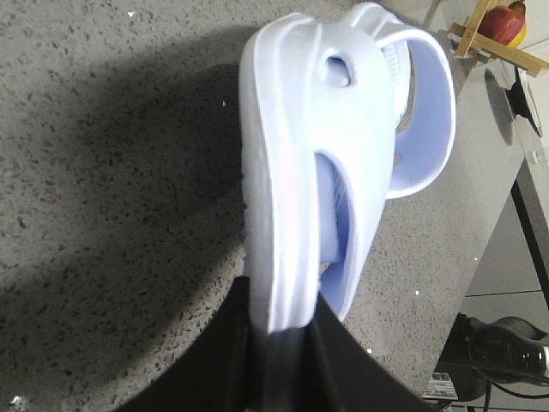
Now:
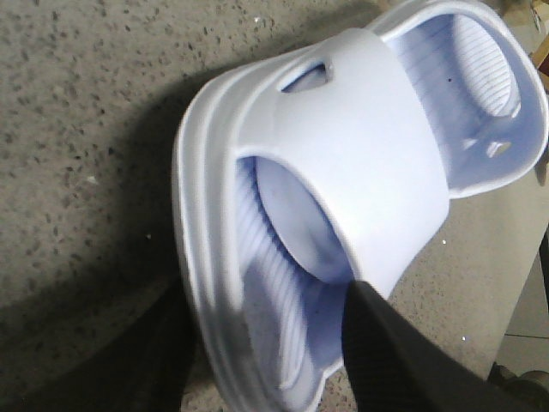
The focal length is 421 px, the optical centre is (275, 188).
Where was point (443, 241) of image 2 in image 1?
hidden
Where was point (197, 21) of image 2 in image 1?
[57, 20]
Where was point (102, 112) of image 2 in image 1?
out of view
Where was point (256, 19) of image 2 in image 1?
[129, 12]
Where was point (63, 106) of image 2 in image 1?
out of view
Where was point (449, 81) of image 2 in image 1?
hidden
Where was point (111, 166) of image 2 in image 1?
out of view
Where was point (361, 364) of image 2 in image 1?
on the gripper
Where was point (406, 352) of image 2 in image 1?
on the gripper
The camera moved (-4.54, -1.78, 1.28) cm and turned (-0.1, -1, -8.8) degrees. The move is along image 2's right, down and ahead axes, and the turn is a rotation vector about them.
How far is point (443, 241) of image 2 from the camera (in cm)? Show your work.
Same point in image 1: hidden, so can't triangulate
Estimated depth ≈ 37.1 cm
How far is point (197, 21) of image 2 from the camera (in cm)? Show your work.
Same point in image 1: (57, 20)
Lens distortion: small
Without the rotation = (57, 20) rotated by (0.1, 1, 8.8) degrees = (94, -10)
Shift in x = 94 - 197 = -103 px
Pixels from centre = 94 - 275 = -181 px
Depth = (focal length · move right - pixels from centre · move ahead) / shift = (421 · (-4.54) - (-181) · 1.28) / (-103) = (-1911.34 - (-231.68)) / (-103) = -1679.66 / (-103) = 16.3 cm
